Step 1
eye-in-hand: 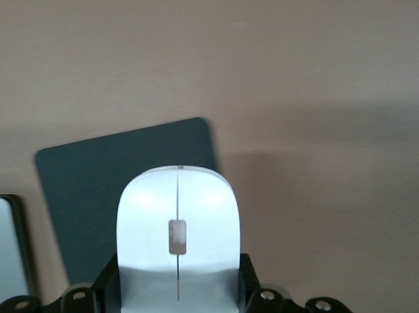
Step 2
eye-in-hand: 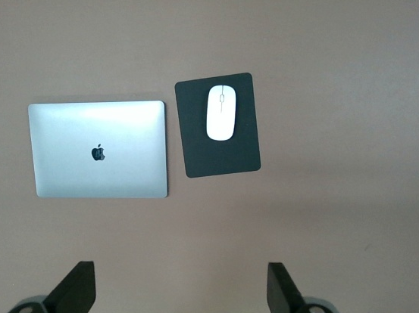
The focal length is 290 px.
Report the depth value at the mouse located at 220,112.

Estimated at 60.8 cm.

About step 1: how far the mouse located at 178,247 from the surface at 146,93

About 14.1 cm, straight-line.

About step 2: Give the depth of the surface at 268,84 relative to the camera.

Looks like 62.1 cm.

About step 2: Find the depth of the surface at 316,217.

Close to 65.1 cm.

